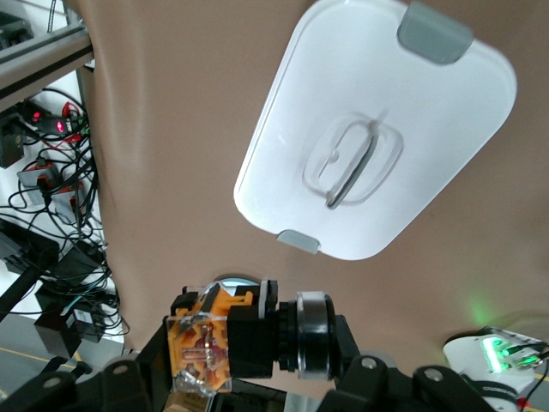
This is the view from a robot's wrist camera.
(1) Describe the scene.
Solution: A white lidded container with grey clips and a handle sits on a tan surface. Black gripper hardware with an orange, clear-cased part is at the bottom, and a device with a green light is at the lower right. Tangled cables and dark electronics lie beyond the surface's edge on the left.
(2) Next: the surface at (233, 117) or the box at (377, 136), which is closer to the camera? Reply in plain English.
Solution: The box at (377, 136) is the nearer one.
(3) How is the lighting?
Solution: The scene is well lit, with soft reflections on the white lid and a green glow at the lower right.
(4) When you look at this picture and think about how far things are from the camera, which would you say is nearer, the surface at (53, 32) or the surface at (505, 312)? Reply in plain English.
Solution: The surface at (53, 32) is closer to the camera.
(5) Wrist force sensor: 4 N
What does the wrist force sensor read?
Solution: The wrist force sensor reads 4 N.
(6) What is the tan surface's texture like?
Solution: It looks mostly smooth and plain, with some soft creases near its left edge.
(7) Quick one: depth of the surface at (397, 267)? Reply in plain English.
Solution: Roughly 73.2 centimeters.
